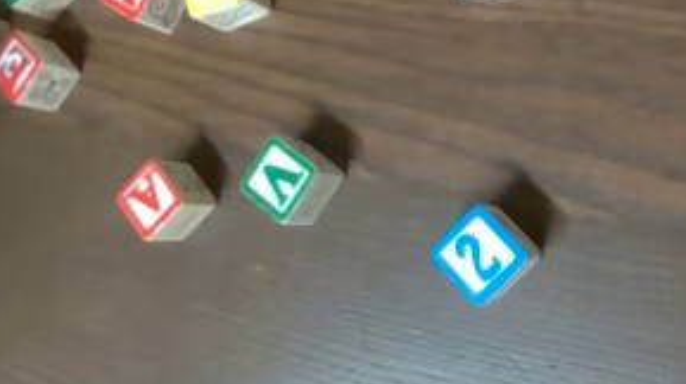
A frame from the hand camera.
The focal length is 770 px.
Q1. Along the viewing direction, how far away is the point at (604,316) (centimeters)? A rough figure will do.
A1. 31 centimeters

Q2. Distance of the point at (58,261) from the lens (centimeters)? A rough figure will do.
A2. 43 centimeters

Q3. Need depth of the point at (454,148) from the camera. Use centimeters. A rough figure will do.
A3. 34 centimeters

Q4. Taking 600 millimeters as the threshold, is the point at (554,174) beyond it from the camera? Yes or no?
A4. no

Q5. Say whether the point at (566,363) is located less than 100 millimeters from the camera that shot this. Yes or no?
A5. no

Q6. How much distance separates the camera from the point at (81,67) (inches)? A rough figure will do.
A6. 17 inches

